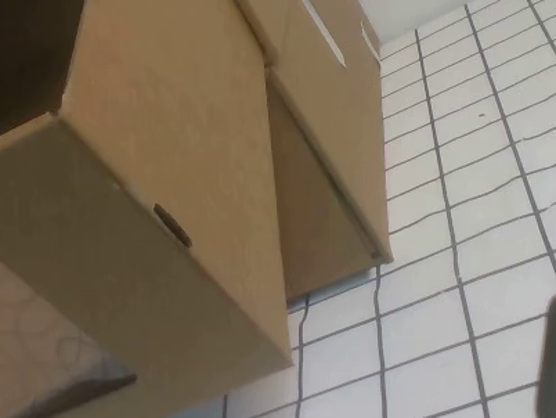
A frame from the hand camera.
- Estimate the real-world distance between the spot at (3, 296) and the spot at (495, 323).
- 23.4 cm
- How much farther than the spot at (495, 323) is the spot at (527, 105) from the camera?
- 13.0 cm
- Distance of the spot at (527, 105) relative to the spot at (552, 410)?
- 43.8 cm
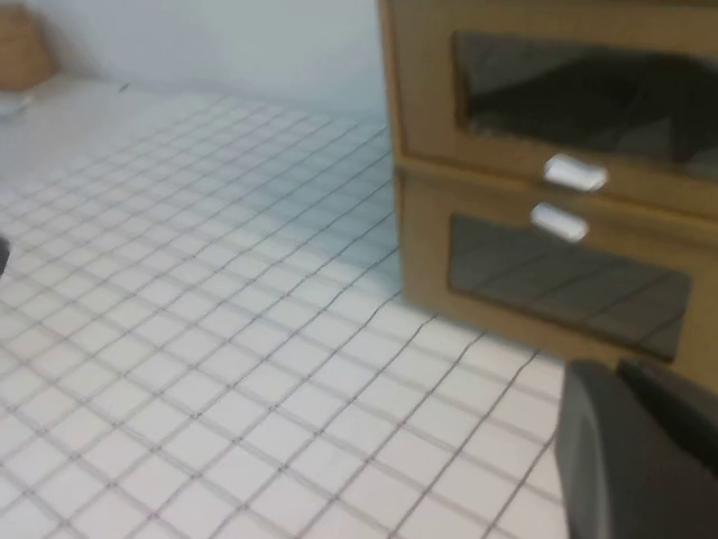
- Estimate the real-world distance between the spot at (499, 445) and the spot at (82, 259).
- 52.3 cm
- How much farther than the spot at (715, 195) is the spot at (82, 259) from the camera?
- 40.2 cm
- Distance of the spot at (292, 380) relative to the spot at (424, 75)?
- 25.9 cm
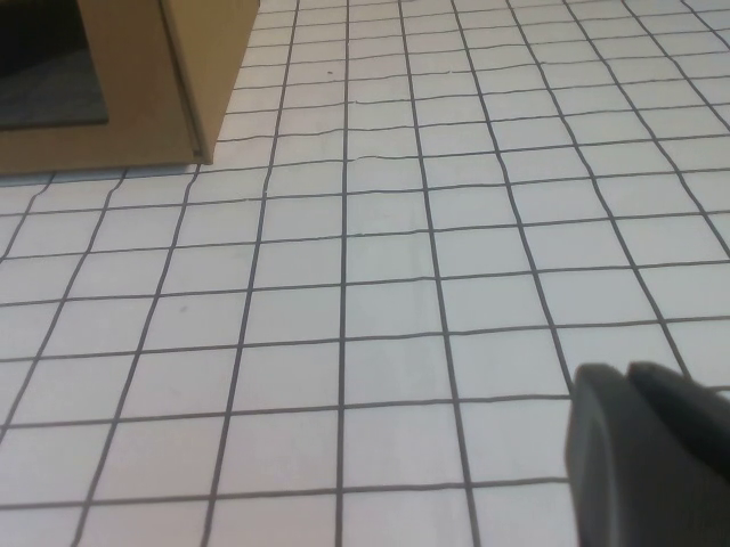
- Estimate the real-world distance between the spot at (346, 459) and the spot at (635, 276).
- 16.2 cm
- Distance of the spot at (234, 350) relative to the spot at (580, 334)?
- 15.1 cm
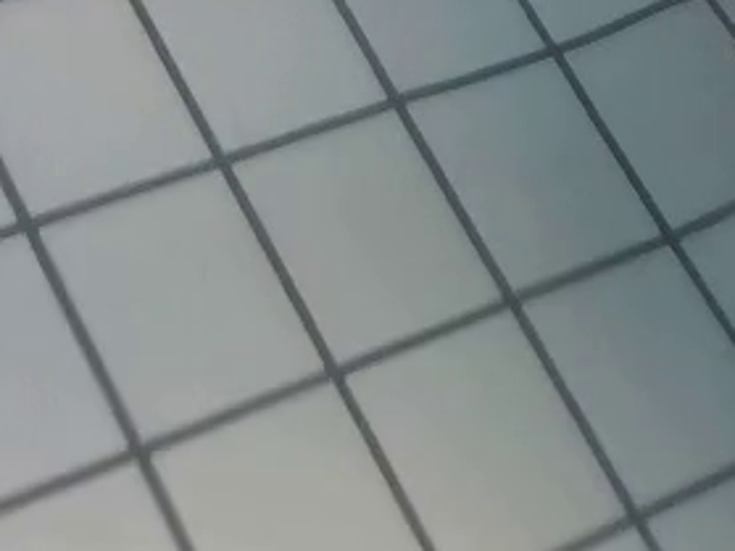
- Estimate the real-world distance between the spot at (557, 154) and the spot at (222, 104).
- 7.1 cm
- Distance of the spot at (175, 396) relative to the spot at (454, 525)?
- 5.6 cm
